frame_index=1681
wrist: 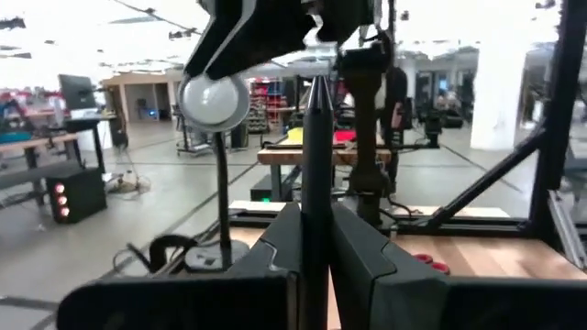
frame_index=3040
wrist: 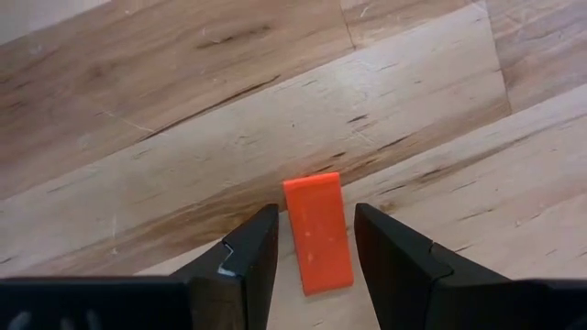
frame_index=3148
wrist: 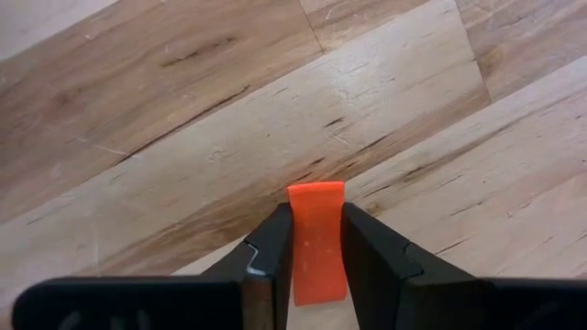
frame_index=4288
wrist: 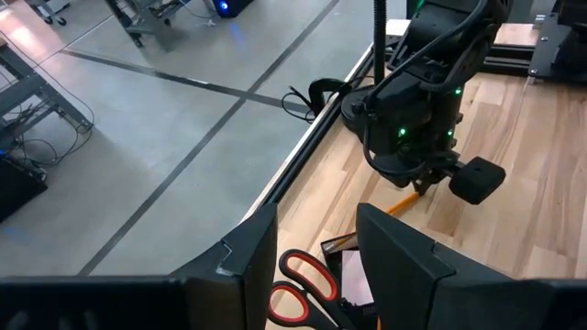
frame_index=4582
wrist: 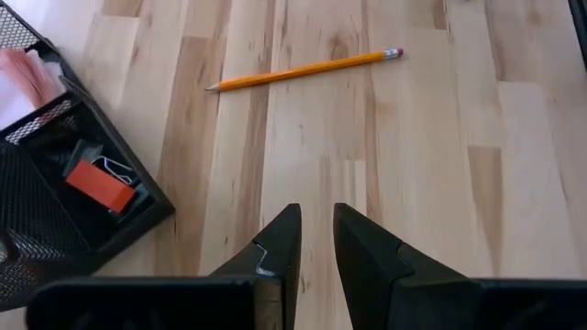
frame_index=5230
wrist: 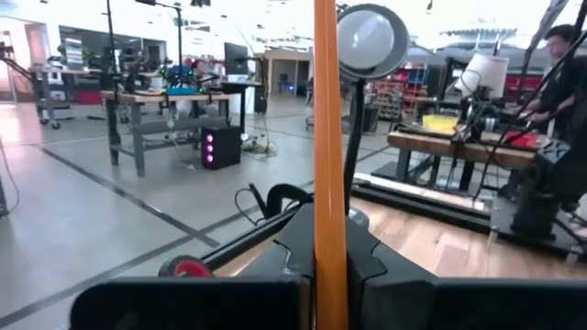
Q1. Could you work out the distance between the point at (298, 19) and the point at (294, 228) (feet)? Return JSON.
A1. {"estimate_ft": 18.8}

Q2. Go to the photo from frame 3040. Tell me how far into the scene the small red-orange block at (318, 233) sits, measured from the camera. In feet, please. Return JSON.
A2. {"estimate_ft": 0.4}

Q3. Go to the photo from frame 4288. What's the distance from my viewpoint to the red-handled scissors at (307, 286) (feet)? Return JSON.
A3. {"estimate_ft": 1.0}

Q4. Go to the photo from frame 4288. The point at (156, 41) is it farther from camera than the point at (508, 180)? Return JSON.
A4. {"estimate": true}

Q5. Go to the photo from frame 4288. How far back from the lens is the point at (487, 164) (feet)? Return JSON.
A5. {"estimate_ft": 1.2}

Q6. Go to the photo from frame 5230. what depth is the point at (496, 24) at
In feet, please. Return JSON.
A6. {"estimate_ft": 14.1}

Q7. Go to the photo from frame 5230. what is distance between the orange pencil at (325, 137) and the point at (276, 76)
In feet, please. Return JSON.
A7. {"estimate_ft": 18.8}

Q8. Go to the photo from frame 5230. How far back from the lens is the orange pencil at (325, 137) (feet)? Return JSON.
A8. {"estimate_ft": 0.3}

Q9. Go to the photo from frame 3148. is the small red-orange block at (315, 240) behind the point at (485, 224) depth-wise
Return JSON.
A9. {"estimate": false}

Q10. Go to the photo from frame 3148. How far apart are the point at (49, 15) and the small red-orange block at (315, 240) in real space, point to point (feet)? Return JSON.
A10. {"estimate_ft": 0.4}

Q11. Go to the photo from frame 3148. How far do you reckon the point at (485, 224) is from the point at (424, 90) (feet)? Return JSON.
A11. {"estimate_ft": 0.2}

